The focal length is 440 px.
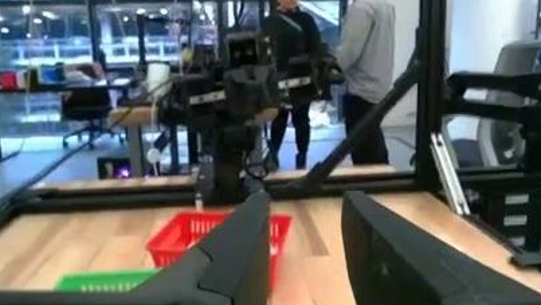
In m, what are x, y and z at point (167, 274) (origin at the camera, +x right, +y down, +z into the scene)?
(-0.016, 0.018, 0.066)

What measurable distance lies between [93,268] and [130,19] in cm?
405.5

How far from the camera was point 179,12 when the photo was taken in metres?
4.12

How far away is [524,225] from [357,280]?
0.87m

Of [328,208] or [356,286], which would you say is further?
[328,208]

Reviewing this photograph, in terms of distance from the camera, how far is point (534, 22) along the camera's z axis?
3713mm

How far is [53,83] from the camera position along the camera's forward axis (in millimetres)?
3432

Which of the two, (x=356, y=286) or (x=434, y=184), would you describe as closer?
(x=356, y=286)

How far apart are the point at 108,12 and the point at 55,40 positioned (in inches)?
22.90

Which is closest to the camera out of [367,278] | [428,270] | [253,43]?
[428,270]

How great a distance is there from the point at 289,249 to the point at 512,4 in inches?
158.53

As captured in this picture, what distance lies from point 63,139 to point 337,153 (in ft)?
12.71

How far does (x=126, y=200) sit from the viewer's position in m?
0.77

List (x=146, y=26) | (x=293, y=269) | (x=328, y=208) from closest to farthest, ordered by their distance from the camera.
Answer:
(x=293, y=269) → (x=328, y=208) → (x=146, y=26)

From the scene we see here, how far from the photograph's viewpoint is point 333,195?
31.55 inches

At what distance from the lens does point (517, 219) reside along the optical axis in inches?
32.28

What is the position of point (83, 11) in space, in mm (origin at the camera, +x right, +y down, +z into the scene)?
(-1807, -1366, 4140)

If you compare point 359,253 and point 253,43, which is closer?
point 359,253

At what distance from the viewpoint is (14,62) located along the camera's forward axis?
4.17 meters

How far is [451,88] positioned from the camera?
0.85 m

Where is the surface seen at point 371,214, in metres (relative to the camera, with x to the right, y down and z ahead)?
(0.021, 0.013, 0.091)

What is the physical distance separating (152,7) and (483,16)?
311.6cm

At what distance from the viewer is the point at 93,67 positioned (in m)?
3.54
